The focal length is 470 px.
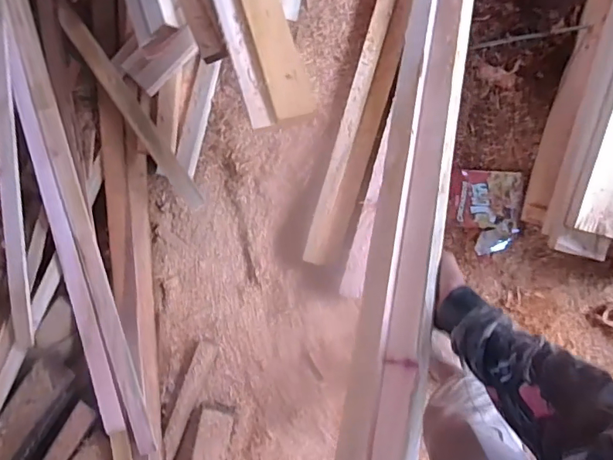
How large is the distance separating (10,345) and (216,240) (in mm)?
573

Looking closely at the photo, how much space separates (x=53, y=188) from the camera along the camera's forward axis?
3.817 ft

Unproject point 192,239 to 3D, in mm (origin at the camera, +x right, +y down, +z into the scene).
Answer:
(-310, 26, 1268)

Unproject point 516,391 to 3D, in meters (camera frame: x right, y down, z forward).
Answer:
(0.205, 0.158, 0.463)

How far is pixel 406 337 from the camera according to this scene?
606 millimetres

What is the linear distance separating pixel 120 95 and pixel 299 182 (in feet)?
1.583

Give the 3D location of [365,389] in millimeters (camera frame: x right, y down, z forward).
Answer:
(73, 201, 591)

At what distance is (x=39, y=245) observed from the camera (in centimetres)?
118.1

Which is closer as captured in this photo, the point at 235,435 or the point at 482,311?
the point at 482,311

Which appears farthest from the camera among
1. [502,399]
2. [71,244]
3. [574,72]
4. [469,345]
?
[71,244]

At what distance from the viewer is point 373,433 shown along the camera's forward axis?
567 mm

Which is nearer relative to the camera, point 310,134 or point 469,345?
point 469,345

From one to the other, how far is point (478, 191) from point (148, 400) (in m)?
0.985

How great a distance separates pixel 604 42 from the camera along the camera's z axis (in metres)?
0.970

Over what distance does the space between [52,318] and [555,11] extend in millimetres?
1404

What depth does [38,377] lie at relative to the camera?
1.128 meters

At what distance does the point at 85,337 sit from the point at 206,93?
0.681m

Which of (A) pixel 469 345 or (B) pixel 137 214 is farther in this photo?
(B) pixel 137 214

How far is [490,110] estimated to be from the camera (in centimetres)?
113.2

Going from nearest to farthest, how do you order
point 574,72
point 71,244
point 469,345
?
point 469,345
point 574,72
point 71,244

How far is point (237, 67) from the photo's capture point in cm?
89.0

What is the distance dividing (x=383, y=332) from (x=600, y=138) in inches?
22.38

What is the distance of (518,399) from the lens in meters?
0.458
